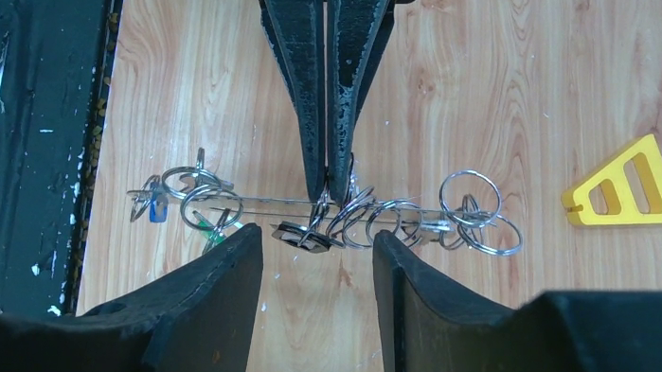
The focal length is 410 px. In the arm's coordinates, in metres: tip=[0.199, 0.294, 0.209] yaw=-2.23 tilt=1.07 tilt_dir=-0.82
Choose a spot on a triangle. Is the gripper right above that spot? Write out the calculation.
Triangle: at (642, 151)
Going straight down, the gripper lands at: (265, 248)
Error right in the picture: about 0.384 m
Error up in the picture: about 0.097 m
Picture right, in the arm's axes = (cos(yaw), sin(yaw)) = (cos(-2.23), sin(-2.23)) = (-0.612, -0.790)
Picture up, in the arm's axes = (-sin(yaw), cos(yaw)) = (0.790, -0.612)
Move = error right * picture right + error up * picture up = 0.384 * (-0.612, -0.790) + 0.097 * (0.790, -0.612) = (-0.158, -0.363) m
Target = tip + move = (0.199, 0.294) + (-0.158, -0.363) = (0.041, -0.069) m
Length of the move = sqrt((-0.158)^2 + (-0.363)^2) = 0.396 m
Lined up (within 0.02 m)? 0.396 >= 0.02, so no
